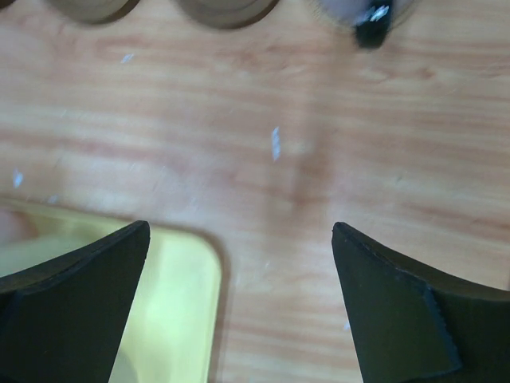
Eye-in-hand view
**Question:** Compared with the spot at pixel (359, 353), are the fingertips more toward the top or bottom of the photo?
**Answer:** The fingertips are nearer the top of the photo than the spot at pixel (359, 353).

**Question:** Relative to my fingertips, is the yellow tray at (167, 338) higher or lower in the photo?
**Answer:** In the photo, the yellow tray at (167, 338) appears lower than the fingertips.

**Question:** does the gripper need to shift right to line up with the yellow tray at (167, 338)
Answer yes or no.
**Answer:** no

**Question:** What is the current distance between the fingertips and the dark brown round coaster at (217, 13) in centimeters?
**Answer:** Distance from the fingertips to the dark brown round coaster at (217, 13): 20.2 cm.

